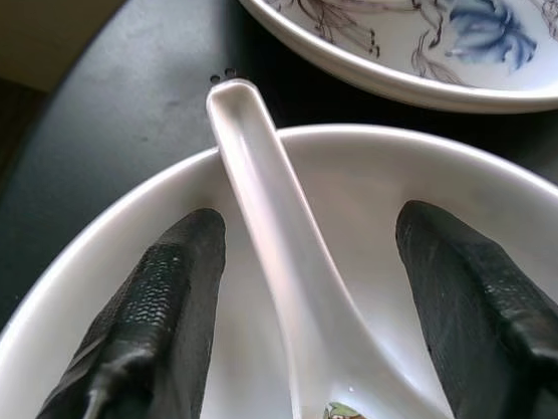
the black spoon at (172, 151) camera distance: no black spoon in view
distance from the glossy white ceramic soup spoon at (286, 297) to the point at (381, 227): 3.5 cm
